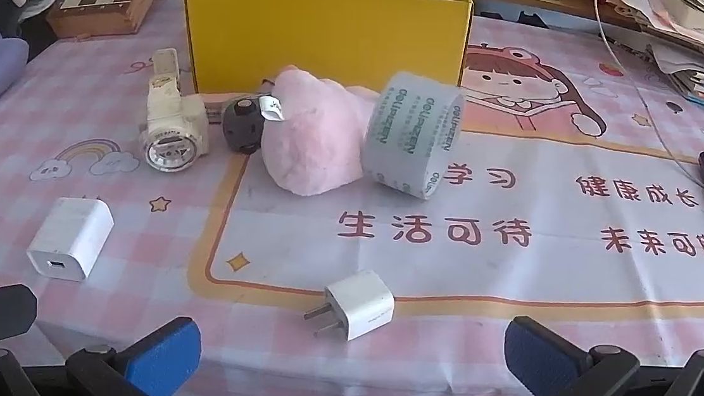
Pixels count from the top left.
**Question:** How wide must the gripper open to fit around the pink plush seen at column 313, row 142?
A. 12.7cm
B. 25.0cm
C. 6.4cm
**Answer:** C

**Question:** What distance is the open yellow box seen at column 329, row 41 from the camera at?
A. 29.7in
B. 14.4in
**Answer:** B

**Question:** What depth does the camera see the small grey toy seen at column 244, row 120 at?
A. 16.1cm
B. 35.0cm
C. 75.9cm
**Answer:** B

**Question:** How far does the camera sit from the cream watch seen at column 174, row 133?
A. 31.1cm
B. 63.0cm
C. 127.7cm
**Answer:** A

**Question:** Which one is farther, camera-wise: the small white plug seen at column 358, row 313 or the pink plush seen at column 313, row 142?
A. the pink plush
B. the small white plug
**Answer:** A

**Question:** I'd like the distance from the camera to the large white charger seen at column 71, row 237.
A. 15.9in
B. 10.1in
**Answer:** B

